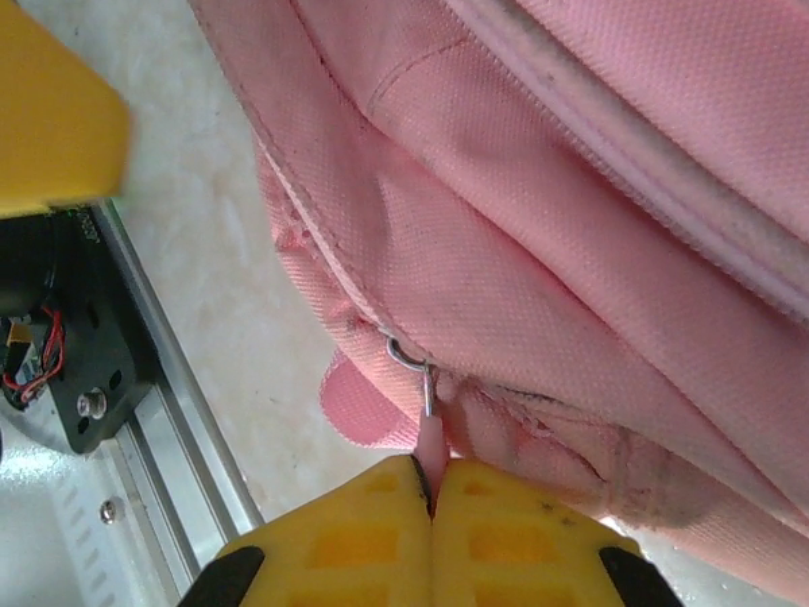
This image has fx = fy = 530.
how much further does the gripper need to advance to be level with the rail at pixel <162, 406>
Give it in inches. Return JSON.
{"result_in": 4.5}
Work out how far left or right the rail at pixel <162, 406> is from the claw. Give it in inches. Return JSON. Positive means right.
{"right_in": -4.6}
